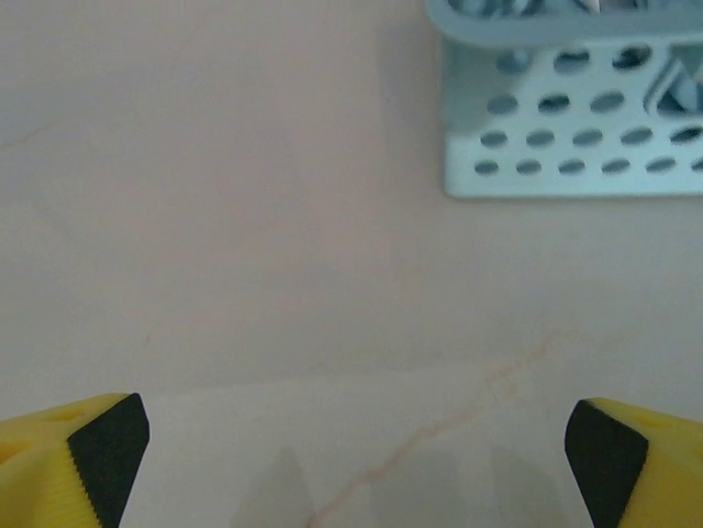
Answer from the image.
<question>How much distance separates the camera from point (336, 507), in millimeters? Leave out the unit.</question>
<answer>134</answer>
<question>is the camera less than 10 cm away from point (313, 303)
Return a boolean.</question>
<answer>false</answer>
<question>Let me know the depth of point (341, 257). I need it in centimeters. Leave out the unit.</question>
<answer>17.4</answer>
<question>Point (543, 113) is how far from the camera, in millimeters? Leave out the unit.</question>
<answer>132</answer>
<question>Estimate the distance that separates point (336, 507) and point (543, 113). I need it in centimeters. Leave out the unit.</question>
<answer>13.8</answer>
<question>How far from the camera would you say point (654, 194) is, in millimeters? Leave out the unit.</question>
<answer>166</answer>
